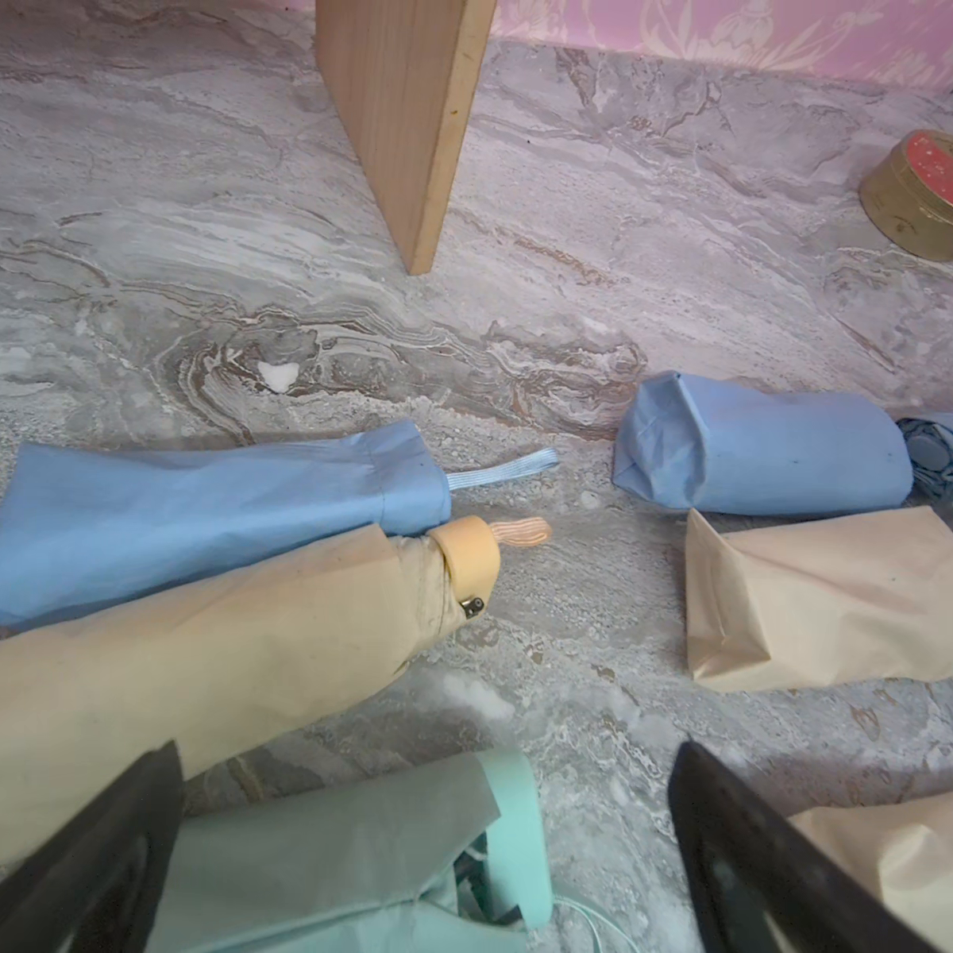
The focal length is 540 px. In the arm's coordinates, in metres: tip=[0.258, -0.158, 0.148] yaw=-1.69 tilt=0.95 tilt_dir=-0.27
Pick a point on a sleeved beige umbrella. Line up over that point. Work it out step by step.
Sleeved beige umbrella: at (162, 684)
Where the gripper would land: (354, 761)
Gap right in the image ≈ -0.065 m
Gap up in the image ≈ 0.020 m
Image right, in the arm's axes = (cos(yaw), sin(yaw)) = (cos(-1.69), sin(-1.69)) = (-0.119, -0.993)
Image up, in the arm's axes = (-sin(yaw), cos(yaw)) = (0.993, -0.119)
Move = gap right · image right + gap up · image up = -0.065 · (-0.119, -0.993) + 0.020 · (0.993, -0.119) = (0.028, 0.062) m
Goal = tip + move = (0.258, -0.158) + (0.028, 0.062) = (0.286, -0.096) m
Distance to move = √(0.028² + 0.062²) = 0.068 m
Already lined up (within 0.02 m)? 0.068 ≥ 0.02, so no
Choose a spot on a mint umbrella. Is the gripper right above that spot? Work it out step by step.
Mint umbrella: at (345, 859)
Where the gripper would land: (354, 761)
Gap right in the image ≈ -0.006 m
Gap up in the image ≈ -0.024 m
Image right, in the arm's axes = (cos(yaw), sin(yaw)) = (cos(-1.69), sin(-1.69)) = (-0.119, -0.993)
Image up, in the arm's axes = (-sin(yaw), cos(yaw)) = (0.993, -0.119)
Move = gap right · image right + gap up · image up = -0.006 · (-0.119, -0.993) + (-0.024) · (0.993, -0.119) = (-0.023, 0.009) m
Goal = tip + move = (0.258, -0.158) + (-0.023, 0.009) = (0.235, -0.149) m
Distance to move = √((-0.023)² + 0.009²) = 0.025 m
Lined up (within 0.02 m)? 0.025 ≥ 0.02, so no
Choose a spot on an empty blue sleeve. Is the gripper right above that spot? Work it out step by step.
Empty blue sleeve: at (758, 462)
Where the gripper would land: (354, 761)
Gap right in the image ≈ 0.183 m
Gap up in the image ≈ 0.121 m
Image right, in the arm's axes = (cos(yaw), sin(yaw)) = (cos(-1.69), sin(-1.69)) = (-0.119, -0.993)
Image up, in the arm's axes = (-sin(yaw), cos(yaw)) = (0.993, -0.119)
Move = gap right · image right + gap up · image up = 0.183 · (-0.119, -0.993) + 0.121 · (0.993, -0.119) = (0.098, -0.196) m
Goal = tip + move = (0.258, -0.158) + (0.098, -0.196) = (0.356, -0.354) m
Distance to move = √(0.098² + (-0.196)²) = 0.219 m
Lined up (within 0.02 m)? 0.219 ≥ 0.02, so no
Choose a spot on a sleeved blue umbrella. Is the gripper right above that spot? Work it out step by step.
Sleeved blue umbrella: at (206, 530)
Where the gripper would land: (354, 761)
Gap right in the image ≈ -0.062 m
Gap up in the image ≈ 0.069 m
Image right, in the arm's axes = (cos(yaw), sin(yaw)) = (cos(-1.69), sin(-1.69)) = (-0.119, -0.993)
Image up, in the arm's axes = (-sin(yaw), cos(yaw)) = (0.993, -0.119)
Move = gap right · image right + gap up · image up = -0.062 · (-0.119, -0.993) + 0.069 · (0.993, -0.119) = (0.076, 0.053) m
Goal = tip + move = (0.258, -0.158) + (0.076, 0.053) = (0.334, -0.105) m
Distance to move = √(0.076² + 0.053²) = 0.093 m
Lined up (within 0.02 m)? 0.093 ≥ 0.02, so no
